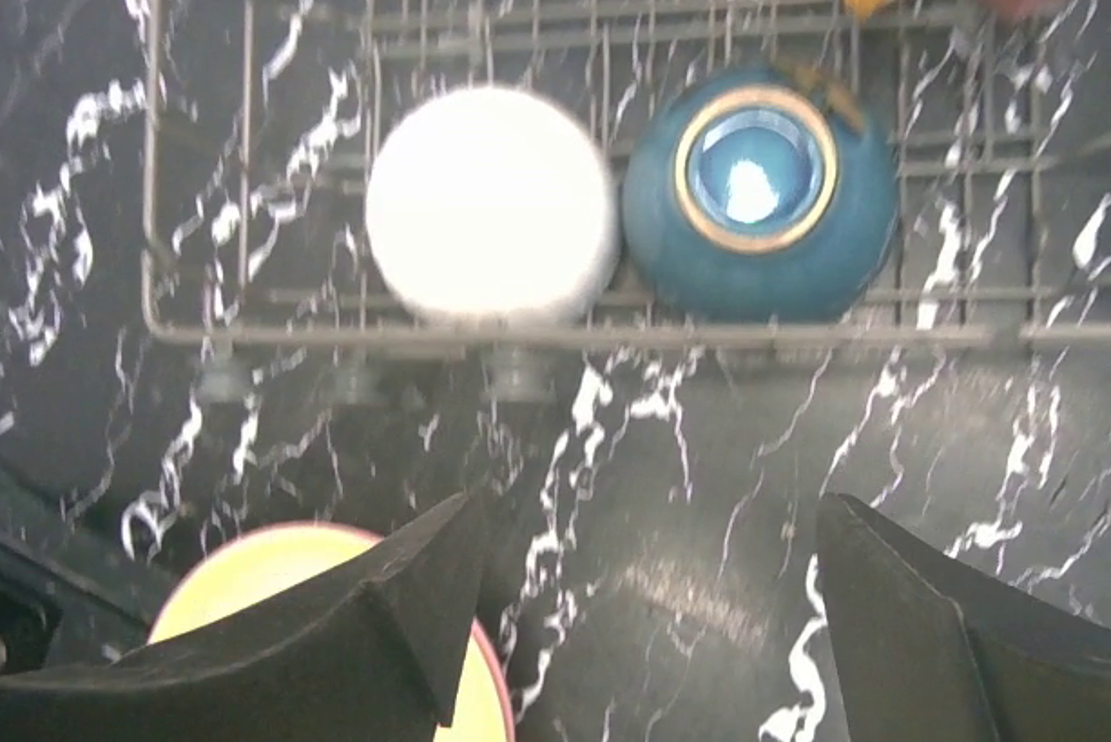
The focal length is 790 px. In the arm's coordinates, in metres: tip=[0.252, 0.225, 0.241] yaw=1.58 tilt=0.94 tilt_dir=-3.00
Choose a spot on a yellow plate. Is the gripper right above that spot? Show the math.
Yellow plate: pixel (261, 563)
Where the gripper would land: (726, 468)
Offset right in the image ≈ -0.225 m
Offset up in the image ≈ -0.045 m
Image right, in the arm's axes = (cos(yaw), sin(yaw)) = (cos(1.58), sin(1.58)) = (-0.009, 1.000)
Image up, in the arm's axes = (-sin(yaw), cos(yaw)) = (-1.000, -0.009)
Move = offset right · image right + offset up · image up = -0.225 · (-0.009, 1.000) + (-0.045) · (-1.000, -0.009) = (0.047, -0.225) m
Target = tip + move = (0.252, 0.225) + (0.047, -0.225) = (0.299, 0.000) m
Length of the move = √(0.047² + (-0.225)²) = 0.230 m
Lined up (within 0.02 m)? 0.230 ≥ 0.02, so no
